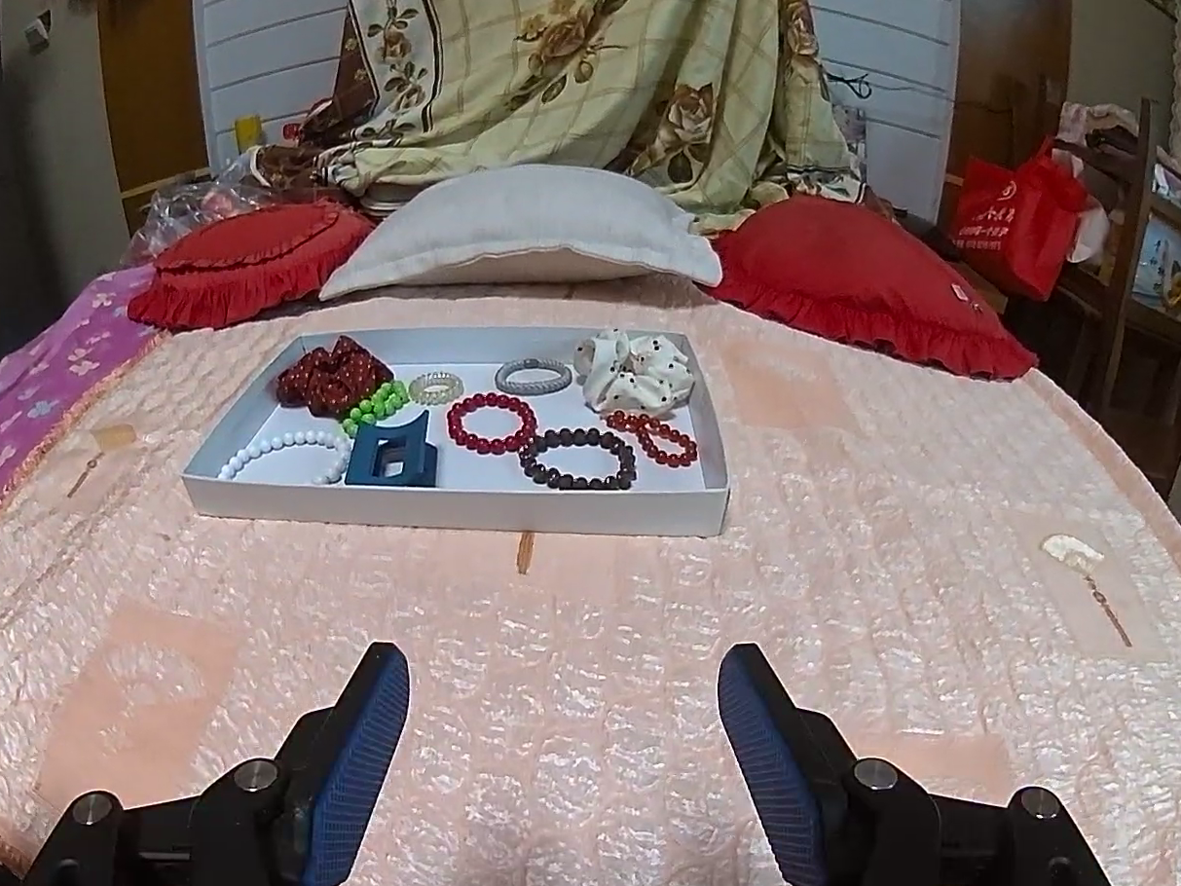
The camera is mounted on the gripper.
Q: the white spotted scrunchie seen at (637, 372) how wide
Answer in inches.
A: 3.6 in
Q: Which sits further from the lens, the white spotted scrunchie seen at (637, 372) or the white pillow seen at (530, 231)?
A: The white pillow
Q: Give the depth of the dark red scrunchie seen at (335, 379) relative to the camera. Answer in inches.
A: 16.9 in
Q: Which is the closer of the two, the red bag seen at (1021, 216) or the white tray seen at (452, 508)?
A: The white tray
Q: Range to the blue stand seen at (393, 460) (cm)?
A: 36.8 cm
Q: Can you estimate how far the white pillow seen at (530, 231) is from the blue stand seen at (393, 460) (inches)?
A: 12.8 in
